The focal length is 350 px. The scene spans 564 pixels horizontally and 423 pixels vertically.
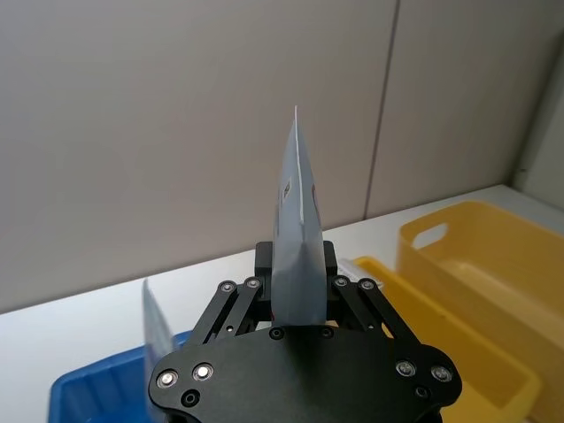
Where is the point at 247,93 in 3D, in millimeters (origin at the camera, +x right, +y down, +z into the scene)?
(-48, -163, 484)

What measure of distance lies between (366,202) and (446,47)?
0.30 meters

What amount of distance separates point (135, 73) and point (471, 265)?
58.7cm

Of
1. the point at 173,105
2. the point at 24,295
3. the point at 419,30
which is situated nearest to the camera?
the point at 173,105

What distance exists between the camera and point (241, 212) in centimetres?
58.2

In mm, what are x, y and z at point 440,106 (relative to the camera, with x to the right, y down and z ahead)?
(296, -196, 649)

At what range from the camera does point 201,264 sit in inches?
23.45

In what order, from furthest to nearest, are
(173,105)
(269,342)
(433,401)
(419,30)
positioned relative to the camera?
(419,30)
(173,105)
(269,342)
(433,401)

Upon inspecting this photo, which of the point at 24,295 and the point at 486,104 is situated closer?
the point at 24,295

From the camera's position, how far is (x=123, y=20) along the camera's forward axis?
1.259 ft

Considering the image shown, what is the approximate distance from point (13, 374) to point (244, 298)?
0.44 m

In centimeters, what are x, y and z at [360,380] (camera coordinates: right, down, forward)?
(2.2, 4.7, 9.7)

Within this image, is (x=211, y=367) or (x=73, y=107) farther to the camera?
(x=73, y=107)

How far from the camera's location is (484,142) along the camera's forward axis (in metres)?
0.76

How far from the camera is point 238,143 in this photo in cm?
51.6

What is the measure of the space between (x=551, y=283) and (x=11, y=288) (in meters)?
0.76

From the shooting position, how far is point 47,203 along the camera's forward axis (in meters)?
0.44

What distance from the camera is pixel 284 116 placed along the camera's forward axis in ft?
1.72

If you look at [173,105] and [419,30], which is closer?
[173,105]

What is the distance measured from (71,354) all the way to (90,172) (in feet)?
0.77

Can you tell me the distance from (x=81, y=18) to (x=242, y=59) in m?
0.18

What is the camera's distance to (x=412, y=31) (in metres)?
0.54

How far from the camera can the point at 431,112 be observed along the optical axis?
2.125ft
